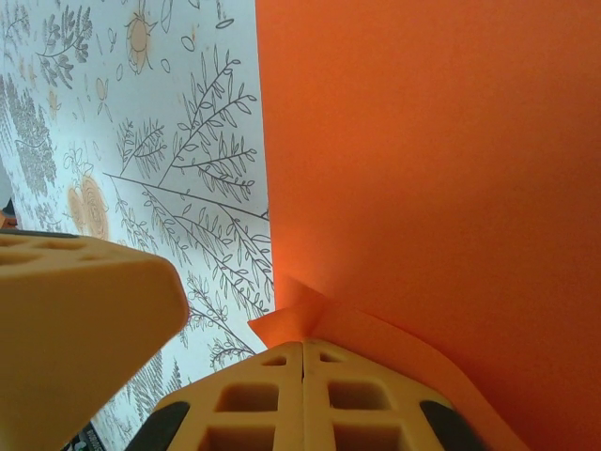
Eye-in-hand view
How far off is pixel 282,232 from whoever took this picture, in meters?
0.092 meters
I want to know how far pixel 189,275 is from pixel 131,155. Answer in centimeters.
5.7 centimeters
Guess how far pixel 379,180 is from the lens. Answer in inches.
2.7 inches
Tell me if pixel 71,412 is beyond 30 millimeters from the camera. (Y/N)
Y
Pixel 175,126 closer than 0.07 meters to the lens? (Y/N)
N
